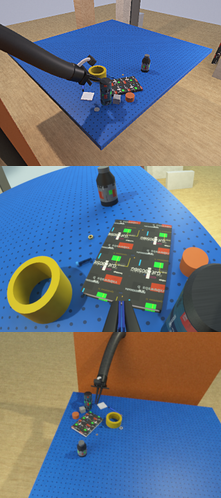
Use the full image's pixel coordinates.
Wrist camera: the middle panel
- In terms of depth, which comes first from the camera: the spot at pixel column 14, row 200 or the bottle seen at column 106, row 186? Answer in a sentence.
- Of the spot at pixel column 14, row 200 and the bottle seen at column 106, row 186, the camera is closer to the bottle seen at column 106, row 186.
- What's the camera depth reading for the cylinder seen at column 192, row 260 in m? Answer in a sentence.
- In camera coordinates, the cylinder seen at column 192, row 260 has a depth of 0.205m.
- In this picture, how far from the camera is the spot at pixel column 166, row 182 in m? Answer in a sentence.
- The spot at pixel column 166, row 182 has a depth from the camera of 1.948m.
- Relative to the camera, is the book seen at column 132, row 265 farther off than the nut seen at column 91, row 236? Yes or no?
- no
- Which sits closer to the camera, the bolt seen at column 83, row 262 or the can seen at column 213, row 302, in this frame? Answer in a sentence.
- Depth-wise, of the bolt seen at column 83, row 262 and the can seen at column 213, row 302, the nearer is the can.
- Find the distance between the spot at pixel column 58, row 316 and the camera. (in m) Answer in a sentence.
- The estimated depth of the spot at pixel column 58, row 316 from the camera is 0.205m.
